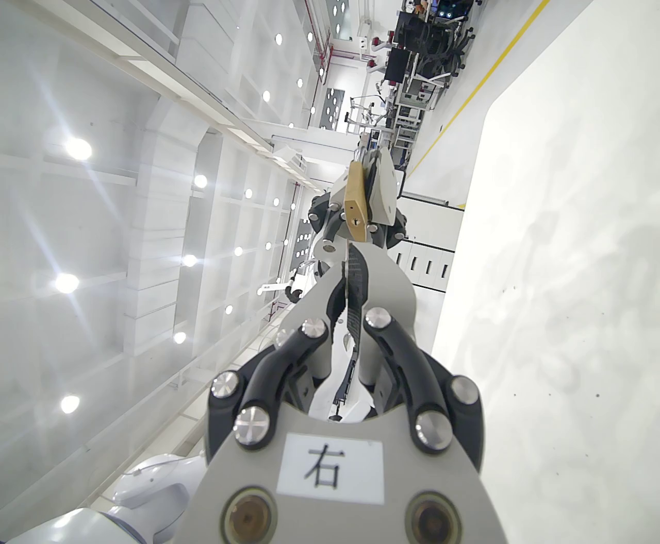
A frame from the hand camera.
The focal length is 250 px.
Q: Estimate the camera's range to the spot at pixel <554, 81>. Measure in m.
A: About 0.294 metres.
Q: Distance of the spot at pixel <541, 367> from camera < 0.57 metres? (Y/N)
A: Y
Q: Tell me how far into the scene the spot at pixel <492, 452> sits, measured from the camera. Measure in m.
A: The camera is 0.273 metres from the spot at pixel <492, 452>.
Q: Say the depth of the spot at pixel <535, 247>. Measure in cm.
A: Roughly 28.4 centimetres from the viewpoint.
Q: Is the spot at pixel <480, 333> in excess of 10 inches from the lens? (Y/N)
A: Y
